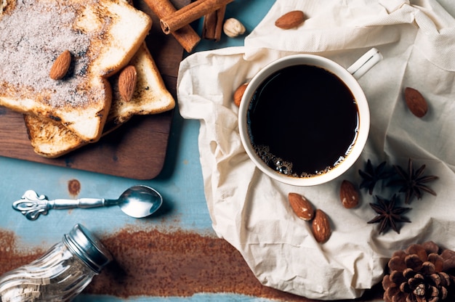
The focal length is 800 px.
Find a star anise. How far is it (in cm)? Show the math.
Position in the image: (412, 181)
Edges: (393, 166), (435, 193)
Size in the image = √((435 − 393)² + (193 − 166)²) = 50 px
Actual size ≈ 3.4 cm
Depth = focal length × actual size ÷ size in the image = 800 × 3.4 ÷ 50 = 54.4 cm
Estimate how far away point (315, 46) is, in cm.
53.6
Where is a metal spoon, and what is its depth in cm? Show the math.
Position in the image: (126, 201)
Edges: (12, 205), (162, 200)
Size in the image = √((162 − 12)² + (205 − 200)²) = 150 px
Actual size ≈ 10.8 cm
Depth = focal length × actual size ÷ size in the image = 800 × 10.8 ÷ 150 = 57.6 cm
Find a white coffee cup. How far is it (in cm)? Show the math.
Position in the image: (341, 76)
Edges: (256, 165), (378, 51)
Size in the image = √((378 − 256)² + (165 − 51)²) = 167 px
Actual size ≈ 10.5 cm
Depth = focal length × actual size ÷ size in the image = 800 × 10.5 ÷ 167 = 50.3 cm
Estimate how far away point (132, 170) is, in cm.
57.2
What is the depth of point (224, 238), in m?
0.562
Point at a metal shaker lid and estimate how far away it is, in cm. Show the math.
Position in the image: (87, 247)
Edges: (70, 231), (105, 265)
Size in the image = √((105 − 70)² + (265 − 231)²) = 49 px
Actual size ≈ 3.4 cm
Depth = focal length × actual size ÷ size in the image = 800 × 3.4 ÷ 49 = 55.5 cm
